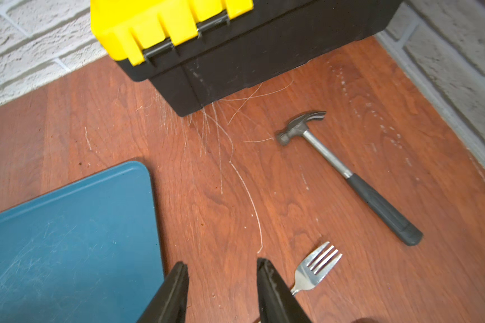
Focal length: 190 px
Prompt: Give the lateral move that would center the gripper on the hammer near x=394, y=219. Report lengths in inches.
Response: 7 right

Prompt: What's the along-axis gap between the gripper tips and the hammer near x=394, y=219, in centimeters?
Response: 9

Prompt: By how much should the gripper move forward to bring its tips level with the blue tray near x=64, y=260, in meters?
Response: 0.12

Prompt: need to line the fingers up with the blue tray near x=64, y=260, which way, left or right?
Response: left

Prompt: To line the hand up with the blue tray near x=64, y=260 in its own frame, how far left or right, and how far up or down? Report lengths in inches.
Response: 9 left; 6 down

